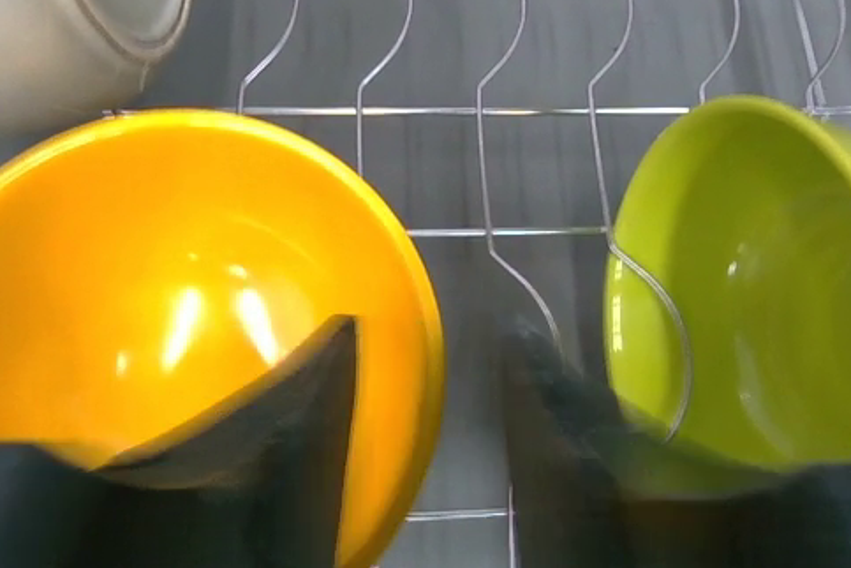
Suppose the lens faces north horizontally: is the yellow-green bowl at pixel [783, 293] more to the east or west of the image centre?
east
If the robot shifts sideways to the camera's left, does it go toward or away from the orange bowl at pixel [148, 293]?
toward
